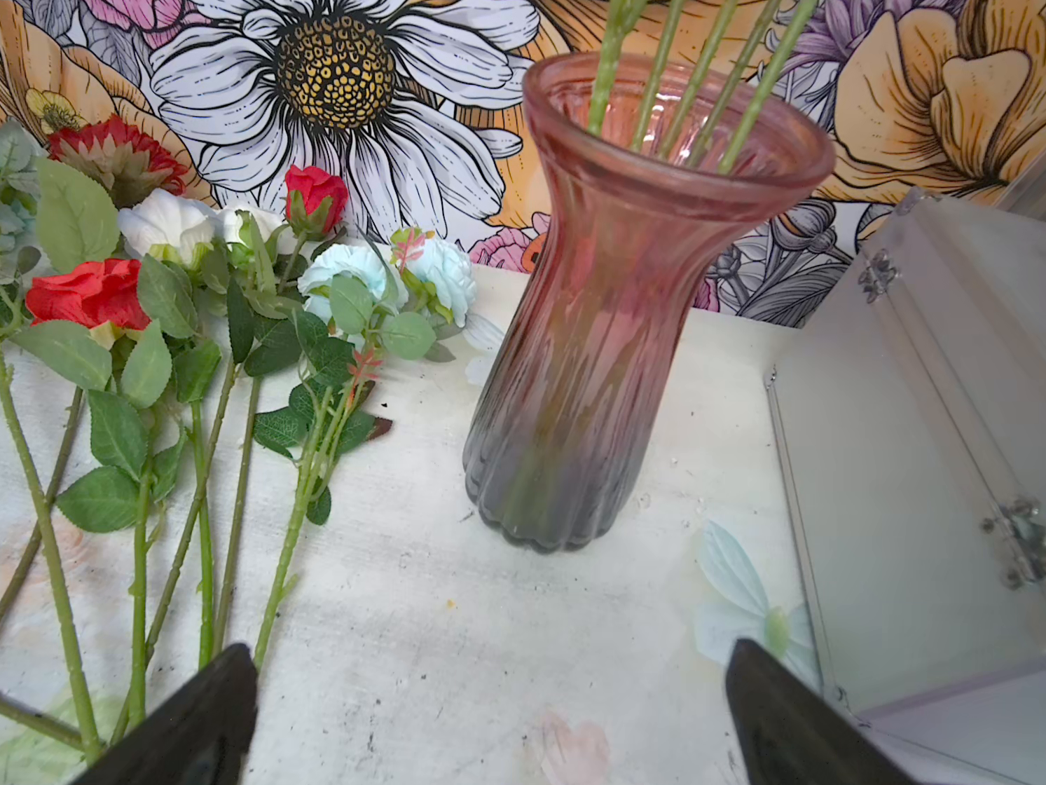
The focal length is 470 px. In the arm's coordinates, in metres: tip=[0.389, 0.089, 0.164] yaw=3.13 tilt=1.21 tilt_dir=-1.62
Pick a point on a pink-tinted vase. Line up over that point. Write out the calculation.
Pink-tinted vase: pixel (600, 360)
Spot straight below the gripper: (449, 769)
Offset right in the image ≈ 0.045 m
Offset up in the image ≈ 0.111 m
Image right, in the arm's axes = (cos(yaw), sin(yaw)) = (cos(3.13), sin(3.13)) = (-1.000, 0.012)
Image up, in the arm's axes = (-sin(yaw), cos(yaw)) = (-0.012, -1.000)
Move = offset right · image right + offset up · image up = 0.045 · (-1.000, 0.012) + 0.111 · (-0.012, -1.000) = (-0.046, -0.110) m
Goal = tip + move = (0.389, 0.089) + (-0.046, -0.110) = (0.343, -0.021) m
Length of the move = √((-0.046)² + (-0.110)²) = 0.119 m
Lined up to begin with (within 0.02 m)? 0.119 ≥ 0.02, so no
